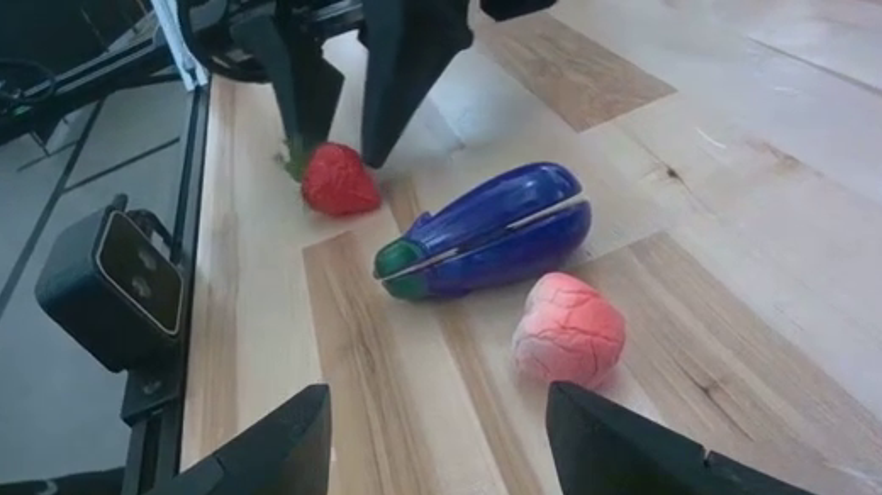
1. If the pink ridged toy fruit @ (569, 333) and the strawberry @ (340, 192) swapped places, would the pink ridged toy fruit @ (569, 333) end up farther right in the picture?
no
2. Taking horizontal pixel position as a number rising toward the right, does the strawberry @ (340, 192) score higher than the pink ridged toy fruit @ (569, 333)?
no
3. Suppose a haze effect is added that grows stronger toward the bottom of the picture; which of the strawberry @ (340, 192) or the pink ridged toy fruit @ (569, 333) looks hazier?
the pink ridged toy fruit
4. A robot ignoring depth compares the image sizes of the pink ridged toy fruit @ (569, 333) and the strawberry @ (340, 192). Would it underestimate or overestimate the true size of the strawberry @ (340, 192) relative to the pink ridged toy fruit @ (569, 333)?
underestimate
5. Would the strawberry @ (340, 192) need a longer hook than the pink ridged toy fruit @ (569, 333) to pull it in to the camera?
yes
